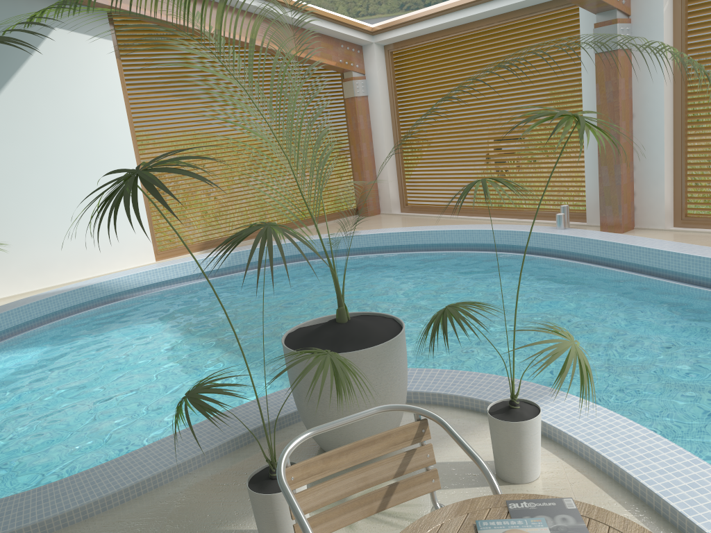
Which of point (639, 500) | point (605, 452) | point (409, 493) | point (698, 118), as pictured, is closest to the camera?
point (409, 493)

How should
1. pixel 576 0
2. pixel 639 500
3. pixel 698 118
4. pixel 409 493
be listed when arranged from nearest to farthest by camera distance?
pixel 409 493 < pixel 639 500 < pixel 576 0 < pixel 698 118

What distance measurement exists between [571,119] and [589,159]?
598cm

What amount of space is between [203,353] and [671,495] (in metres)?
4.39

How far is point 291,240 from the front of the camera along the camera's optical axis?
2.13m

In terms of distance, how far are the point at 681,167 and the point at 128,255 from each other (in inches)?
299

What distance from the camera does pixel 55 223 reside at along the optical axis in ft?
28.0

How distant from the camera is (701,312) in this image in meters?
5.42

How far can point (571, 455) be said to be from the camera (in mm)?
3035

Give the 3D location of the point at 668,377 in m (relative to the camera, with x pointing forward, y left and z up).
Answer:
(4.28, -2.18, -0.77)

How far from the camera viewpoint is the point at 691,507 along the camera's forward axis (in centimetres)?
244

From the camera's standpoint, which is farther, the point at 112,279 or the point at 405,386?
the point at 112,279

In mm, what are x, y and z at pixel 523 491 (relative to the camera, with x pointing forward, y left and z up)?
(2801, -763, -1022)

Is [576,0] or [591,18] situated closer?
[576,0]

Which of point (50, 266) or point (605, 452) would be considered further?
point (50, 266)

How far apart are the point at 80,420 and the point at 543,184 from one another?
1302 centimetres

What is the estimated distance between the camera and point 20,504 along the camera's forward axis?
3050mm

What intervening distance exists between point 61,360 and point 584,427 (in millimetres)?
5185

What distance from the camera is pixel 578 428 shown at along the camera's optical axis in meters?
3.12

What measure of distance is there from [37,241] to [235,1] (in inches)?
177

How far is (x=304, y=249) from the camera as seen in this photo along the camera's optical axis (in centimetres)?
949

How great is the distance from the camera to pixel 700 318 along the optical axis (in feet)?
17.3

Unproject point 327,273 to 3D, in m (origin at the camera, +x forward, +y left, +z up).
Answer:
(8.57, 0.39, -0.10)
